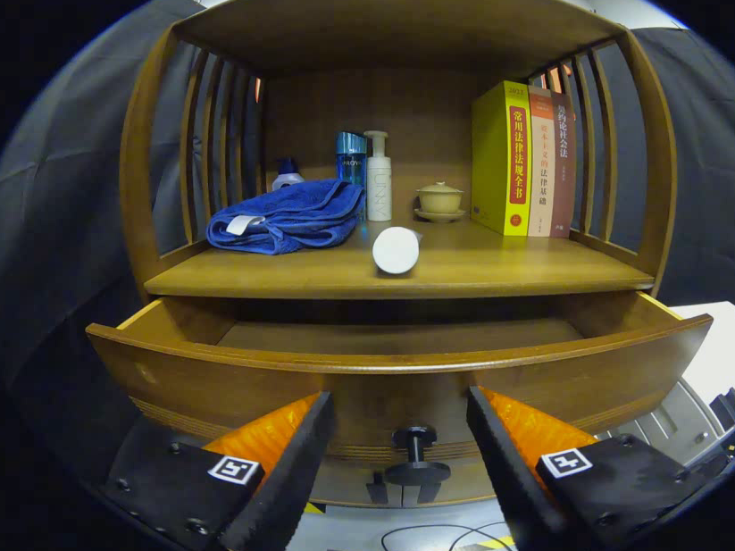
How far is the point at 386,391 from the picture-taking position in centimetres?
13.8

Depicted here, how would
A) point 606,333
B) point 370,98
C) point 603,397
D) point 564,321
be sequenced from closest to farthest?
1. point 603,397
2. point 606,333
3. point 564,321
4. point 370,98

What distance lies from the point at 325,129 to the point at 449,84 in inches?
10.32

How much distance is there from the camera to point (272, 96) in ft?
1.50

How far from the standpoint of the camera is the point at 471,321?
14.30 inches

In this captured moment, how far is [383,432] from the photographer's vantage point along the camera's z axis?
0.15 metres

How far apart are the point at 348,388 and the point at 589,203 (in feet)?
1.32

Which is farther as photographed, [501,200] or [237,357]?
[501,200]

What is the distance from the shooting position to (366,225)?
0.45 m

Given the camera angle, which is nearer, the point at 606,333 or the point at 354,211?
the point at 606,333

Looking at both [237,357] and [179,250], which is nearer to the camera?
[237,357]

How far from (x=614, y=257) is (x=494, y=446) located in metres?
0.32

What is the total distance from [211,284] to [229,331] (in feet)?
0.53

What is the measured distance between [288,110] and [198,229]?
33.1 centimetres

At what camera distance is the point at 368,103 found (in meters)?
0.46

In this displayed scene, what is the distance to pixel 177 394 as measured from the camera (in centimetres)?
15.6

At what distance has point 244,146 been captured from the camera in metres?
0.43

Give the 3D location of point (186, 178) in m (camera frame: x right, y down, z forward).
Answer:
(-0.233, -0.140, 0.299)

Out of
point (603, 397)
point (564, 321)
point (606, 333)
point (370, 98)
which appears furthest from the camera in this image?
point (370, 98)

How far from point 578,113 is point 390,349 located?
1.602 feet

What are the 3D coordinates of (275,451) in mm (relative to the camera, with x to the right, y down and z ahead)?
(-36, 74, 86)

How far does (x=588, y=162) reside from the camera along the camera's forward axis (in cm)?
29.0

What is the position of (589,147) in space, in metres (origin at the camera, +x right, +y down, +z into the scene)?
(0.300, -0.209, 0.279)
